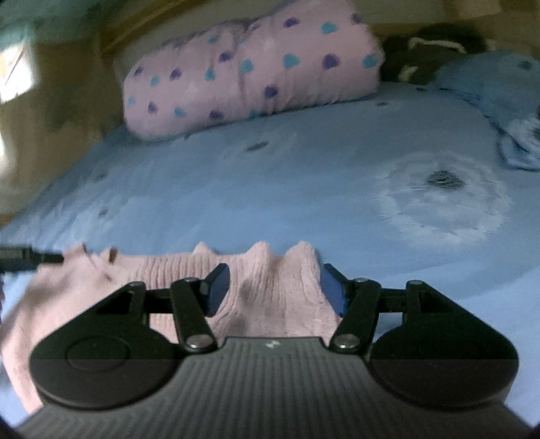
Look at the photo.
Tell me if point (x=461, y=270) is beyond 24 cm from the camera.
no
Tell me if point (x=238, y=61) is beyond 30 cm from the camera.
yes
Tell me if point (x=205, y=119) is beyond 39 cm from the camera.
yes
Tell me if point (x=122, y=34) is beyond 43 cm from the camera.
yes
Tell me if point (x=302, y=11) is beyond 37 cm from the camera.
yes
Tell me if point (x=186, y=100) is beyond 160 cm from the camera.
no
